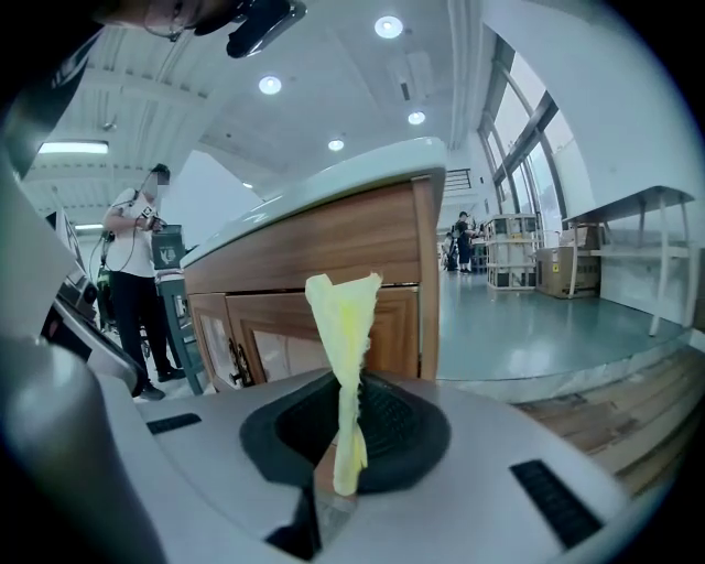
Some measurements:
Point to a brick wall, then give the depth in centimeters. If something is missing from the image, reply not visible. not visible
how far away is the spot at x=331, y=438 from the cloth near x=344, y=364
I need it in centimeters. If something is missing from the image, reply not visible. 5.3cm
